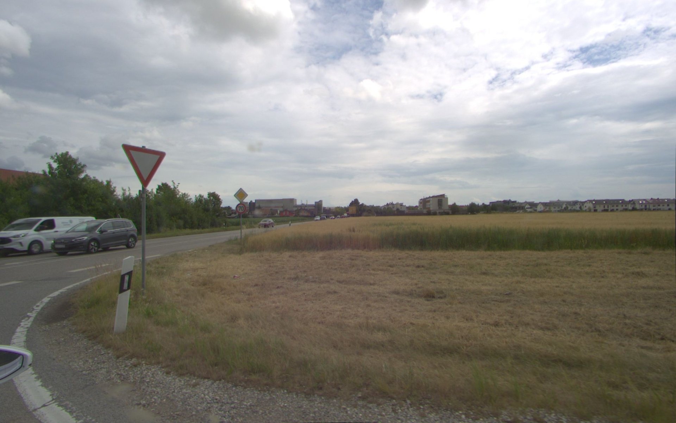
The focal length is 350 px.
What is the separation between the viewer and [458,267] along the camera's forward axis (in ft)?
35.9

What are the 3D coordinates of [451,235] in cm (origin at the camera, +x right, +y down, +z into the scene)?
(526, 79, 1605)

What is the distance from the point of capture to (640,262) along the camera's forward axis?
36.6 ft

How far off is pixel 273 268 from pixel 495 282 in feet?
19.3

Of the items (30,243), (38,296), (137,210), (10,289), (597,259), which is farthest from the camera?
(137,210)

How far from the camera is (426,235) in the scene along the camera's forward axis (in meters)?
16.6

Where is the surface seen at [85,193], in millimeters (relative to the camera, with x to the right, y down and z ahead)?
(-25190, -2364, 34393)

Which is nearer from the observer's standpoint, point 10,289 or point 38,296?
point 38,296

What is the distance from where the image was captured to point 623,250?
13672mm

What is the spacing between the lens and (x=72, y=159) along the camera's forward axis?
33370mm

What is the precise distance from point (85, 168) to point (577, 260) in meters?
41.4

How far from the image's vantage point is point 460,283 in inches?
323

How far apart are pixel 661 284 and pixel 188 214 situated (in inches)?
2124

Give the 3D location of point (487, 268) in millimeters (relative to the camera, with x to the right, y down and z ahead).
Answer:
(4322, 1406, 10014)

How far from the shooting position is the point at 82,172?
3378 centimetres

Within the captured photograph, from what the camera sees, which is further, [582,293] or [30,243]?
[30,243]

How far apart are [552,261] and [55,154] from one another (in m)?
42.2

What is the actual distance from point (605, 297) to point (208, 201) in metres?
62.4

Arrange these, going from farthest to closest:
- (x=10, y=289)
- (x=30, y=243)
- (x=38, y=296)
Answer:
1. (x=30, y=243)
2. (x=10, y=289)
3. (x=38, y=296)

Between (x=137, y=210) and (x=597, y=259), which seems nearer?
(x=597, y=259)

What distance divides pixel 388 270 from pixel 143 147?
6746 millimetres

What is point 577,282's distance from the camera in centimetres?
845

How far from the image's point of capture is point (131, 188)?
45764mm
